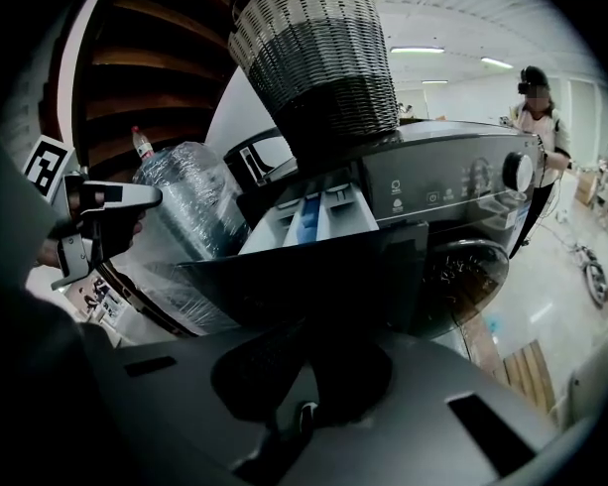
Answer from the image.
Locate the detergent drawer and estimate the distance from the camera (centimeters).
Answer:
(305, 218), 21.4 cm
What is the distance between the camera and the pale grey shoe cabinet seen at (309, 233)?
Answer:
I don't see the pale grey shoe cabinet anywhere in the frame.
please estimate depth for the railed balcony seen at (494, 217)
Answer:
This image doesn't seem to have a railed balcony in it.
